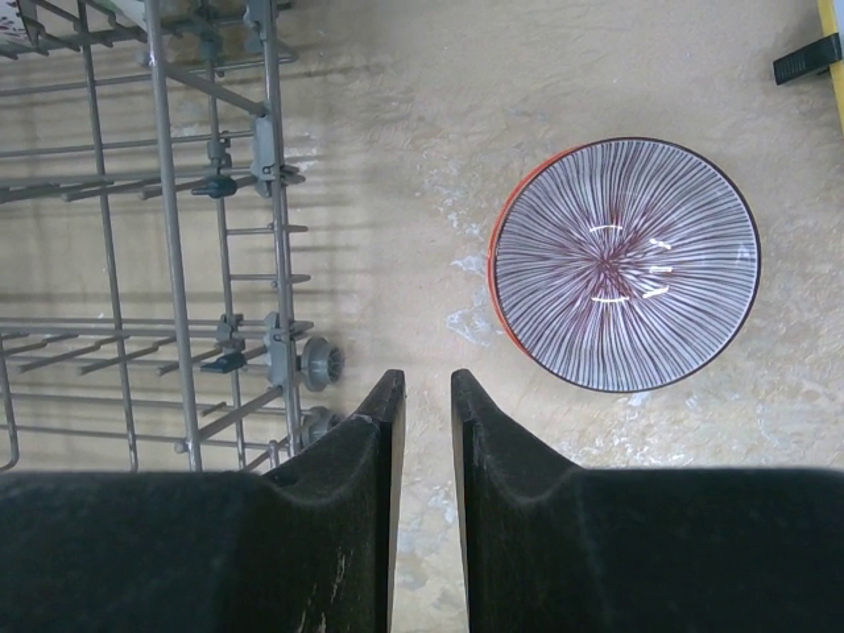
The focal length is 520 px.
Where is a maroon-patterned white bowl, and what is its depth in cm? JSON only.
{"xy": [625, 257], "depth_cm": 26.7}
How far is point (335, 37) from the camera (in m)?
0.33
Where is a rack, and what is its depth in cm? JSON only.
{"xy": [273, 346], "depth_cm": 27.7}
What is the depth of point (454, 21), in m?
0.31
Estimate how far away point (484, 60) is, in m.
0.31
